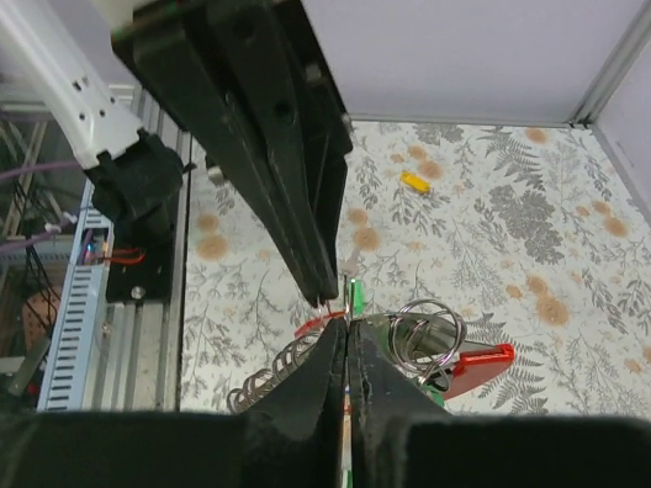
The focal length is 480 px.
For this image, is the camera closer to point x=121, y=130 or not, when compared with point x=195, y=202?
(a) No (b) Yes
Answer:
(b) Yes
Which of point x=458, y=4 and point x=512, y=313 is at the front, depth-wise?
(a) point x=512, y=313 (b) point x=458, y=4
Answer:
(a) point x=512, y=313
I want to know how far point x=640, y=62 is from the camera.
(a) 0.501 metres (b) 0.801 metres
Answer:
(b) 0.801 metres
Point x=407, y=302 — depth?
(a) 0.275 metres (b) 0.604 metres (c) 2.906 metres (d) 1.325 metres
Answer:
(b) 0.604 metres
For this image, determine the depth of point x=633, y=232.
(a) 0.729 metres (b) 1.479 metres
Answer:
(a) 0.729 metres
